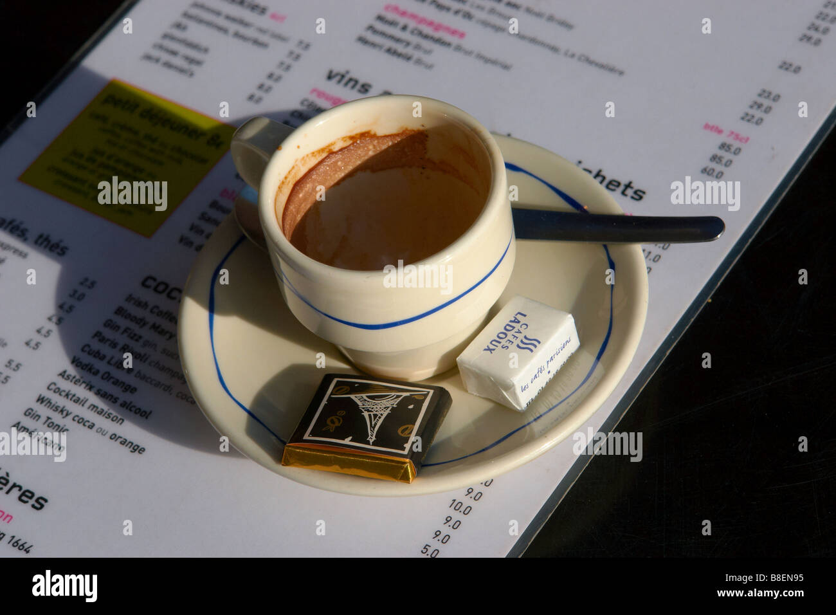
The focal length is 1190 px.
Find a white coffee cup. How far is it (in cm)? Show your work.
Pixel: (367, 295)
Edges: (312, 119), (454, 363)
Size in the image = sqrt((454 - 312)**2 + (363 - 119)**2) = 282 px
True size ~ 6.9 cm
Depth = focal length * true size / size in the image = 1190 * 6.9 / 282 = 29.1 cm
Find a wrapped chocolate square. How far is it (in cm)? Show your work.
Pixel: (367, 428)
Edges: (289, 441), (445, 412)
Size in the image = sqrt((445 - 289)**2 + (441 - 412)**2) = 159 px
True size ~ 3.9 cm
Depth = focal length * true size / size in the image = 1190 * 3.9 / 159 = 29.2 cm
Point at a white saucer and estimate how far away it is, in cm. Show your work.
Pixel: (476, 430)
Edges: (188, 380), (646, 309)
Size in the image = sqrt((646 - 188)**2 + (380 - 309)**2) = 463 px
True size ~ 12.2 cm
Depth = focal length * true size / size in the image = 1190 * 12.2 / 463 = 31.4 cm
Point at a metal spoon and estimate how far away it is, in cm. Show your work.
Pixel: (563, 228)
Edges: (235, 214), (723, 228)
Size in the image = sqrt((723 - 235)**2 + (228 - 214)**2) = 488 px
True size ~ 13.0 cm
Depth = focal length * true size / size in the image = 1190 * 13.0 / 488 = 31.7 cm
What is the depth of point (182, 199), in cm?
37.7
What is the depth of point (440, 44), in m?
0.405
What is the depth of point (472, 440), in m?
0.298
